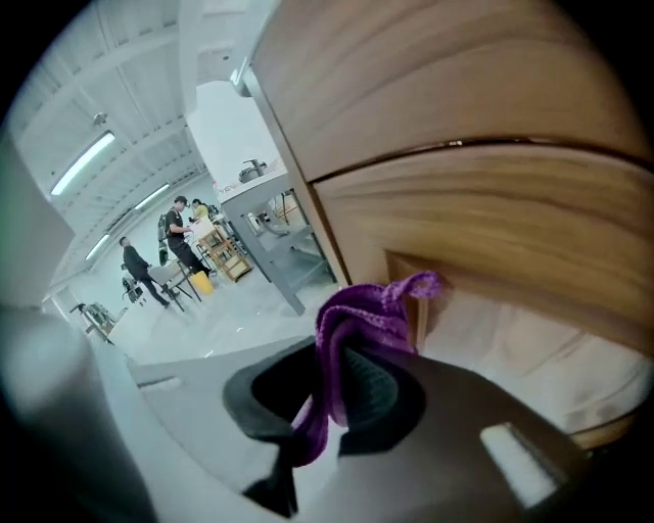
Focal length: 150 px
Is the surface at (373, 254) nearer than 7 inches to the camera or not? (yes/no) Yes.
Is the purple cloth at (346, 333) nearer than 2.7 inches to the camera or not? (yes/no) No.
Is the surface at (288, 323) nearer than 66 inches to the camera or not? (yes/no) Yes.
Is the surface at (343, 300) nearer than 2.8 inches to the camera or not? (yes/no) No.
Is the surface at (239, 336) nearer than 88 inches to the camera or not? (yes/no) Yes.
